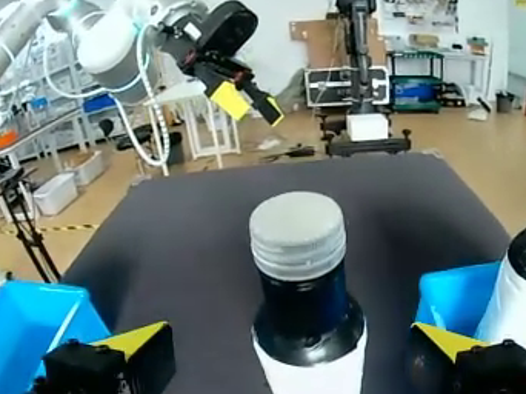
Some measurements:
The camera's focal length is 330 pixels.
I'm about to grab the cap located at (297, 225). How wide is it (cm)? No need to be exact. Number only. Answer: 4
